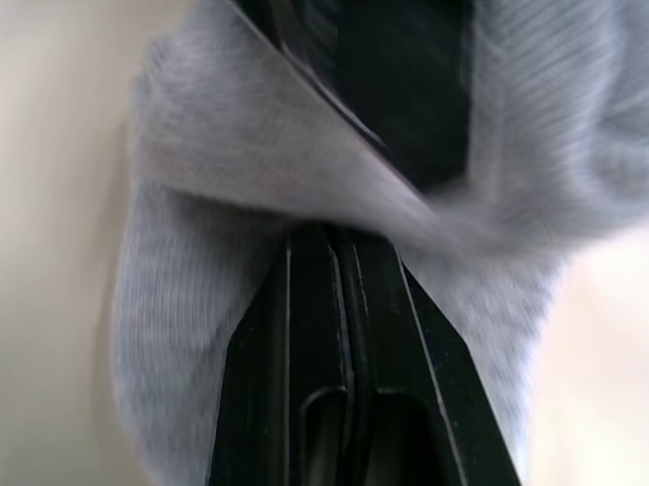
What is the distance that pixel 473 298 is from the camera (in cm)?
8.8

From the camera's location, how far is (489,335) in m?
0.087

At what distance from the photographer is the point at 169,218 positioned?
84 millimetres

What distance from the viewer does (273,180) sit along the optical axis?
7.3cm

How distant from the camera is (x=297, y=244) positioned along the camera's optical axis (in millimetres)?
71

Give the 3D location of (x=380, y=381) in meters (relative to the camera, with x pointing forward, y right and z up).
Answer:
(0.057, 0.006, -0.016)

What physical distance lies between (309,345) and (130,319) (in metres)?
0.038

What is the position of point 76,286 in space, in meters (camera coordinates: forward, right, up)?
(0.083, -0.042, -0.007)

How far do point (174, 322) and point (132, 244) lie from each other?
16 millimetres

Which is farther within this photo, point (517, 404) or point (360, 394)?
point (517, 404)

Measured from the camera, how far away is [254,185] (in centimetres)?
7.5

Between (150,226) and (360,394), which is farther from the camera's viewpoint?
(150,226)

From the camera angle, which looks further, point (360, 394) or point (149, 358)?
point (149, 358)

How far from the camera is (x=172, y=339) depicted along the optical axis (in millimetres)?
81

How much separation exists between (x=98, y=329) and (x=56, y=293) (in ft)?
0.037

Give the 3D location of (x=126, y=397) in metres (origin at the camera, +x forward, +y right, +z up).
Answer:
(0.078, -0.032, -0.025)

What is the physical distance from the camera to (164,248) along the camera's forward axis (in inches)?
3.30

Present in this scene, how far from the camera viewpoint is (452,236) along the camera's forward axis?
0.256 feet

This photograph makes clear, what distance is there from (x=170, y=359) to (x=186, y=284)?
0.012m

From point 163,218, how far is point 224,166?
0.017m
